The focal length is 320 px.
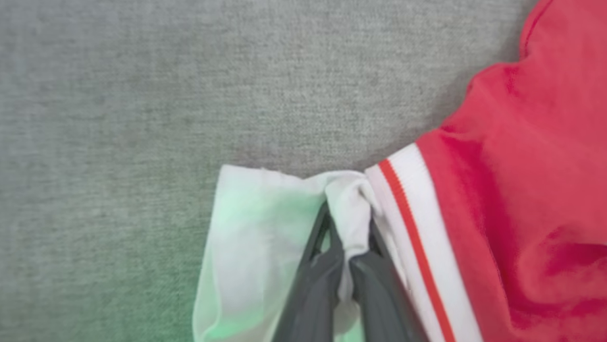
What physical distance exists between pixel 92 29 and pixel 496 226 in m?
0.141

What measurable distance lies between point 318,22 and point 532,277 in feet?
0.350

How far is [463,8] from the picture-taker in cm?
10.7

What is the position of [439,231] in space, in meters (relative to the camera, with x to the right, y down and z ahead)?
(0.041, 0.018, 0.093)

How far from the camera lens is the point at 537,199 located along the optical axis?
90mm

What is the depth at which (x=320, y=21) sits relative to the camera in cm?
10.7

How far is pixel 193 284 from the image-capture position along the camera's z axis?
0.099 m

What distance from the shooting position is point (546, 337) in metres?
0.093

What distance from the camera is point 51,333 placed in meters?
0.099

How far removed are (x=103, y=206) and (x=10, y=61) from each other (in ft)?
0.181

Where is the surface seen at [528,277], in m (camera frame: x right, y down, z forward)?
(0.069, 0.033, 0.092)

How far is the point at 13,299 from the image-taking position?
0.326ft

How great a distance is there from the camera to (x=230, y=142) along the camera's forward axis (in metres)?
0.103

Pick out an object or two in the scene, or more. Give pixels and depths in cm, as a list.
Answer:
- white sleeve (255, 247): 9.3 cm

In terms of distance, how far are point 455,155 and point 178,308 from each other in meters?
0.094
